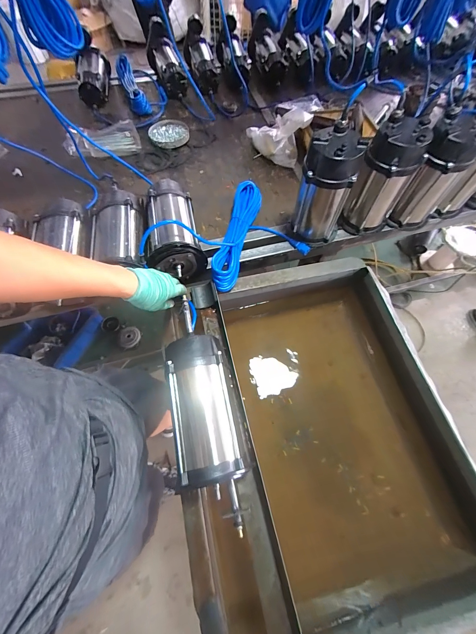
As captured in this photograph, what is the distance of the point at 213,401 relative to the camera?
18.10 inches

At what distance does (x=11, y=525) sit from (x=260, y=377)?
65.7cm

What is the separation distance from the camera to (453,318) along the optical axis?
148.8cm

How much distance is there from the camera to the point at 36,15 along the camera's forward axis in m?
0.491

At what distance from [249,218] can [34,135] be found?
3.475 ft

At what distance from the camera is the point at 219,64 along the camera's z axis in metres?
1.070

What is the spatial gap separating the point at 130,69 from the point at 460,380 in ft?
6.929

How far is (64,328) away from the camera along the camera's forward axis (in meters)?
1.321

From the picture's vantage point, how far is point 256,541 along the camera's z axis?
18.24 inches

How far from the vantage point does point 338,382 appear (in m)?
0.789

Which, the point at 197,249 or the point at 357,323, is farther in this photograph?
the point at 357,323

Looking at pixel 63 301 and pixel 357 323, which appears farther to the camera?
pixel 357 323

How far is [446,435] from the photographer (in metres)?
0.548

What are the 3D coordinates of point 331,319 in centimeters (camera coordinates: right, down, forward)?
(30.4, 0.7, 83.3)

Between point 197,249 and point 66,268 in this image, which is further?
point 197,249

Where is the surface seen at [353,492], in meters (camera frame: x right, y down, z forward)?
(0.288, 0.439, 0.643)

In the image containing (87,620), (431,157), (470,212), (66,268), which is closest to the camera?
(66,268)

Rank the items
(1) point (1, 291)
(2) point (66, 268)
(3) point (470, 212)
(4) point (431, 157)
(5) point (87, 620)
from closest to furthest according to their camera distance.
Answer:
(1) point (1, 291) < (2) point (66, 268) < (4) point (431, 157) < (3) point (470, 212) < (5) point (87, 620)

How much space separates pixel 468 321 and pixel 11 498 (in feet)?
6.451

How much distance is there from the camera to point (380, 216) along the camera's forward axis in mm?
695

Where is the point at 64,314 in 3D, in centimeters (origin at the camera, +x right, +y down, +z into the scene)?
(-88.0, -1.3, 130.6)

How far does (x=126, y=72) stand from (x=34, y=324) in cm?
118.1

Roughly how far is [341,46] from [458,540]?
67.41 inches
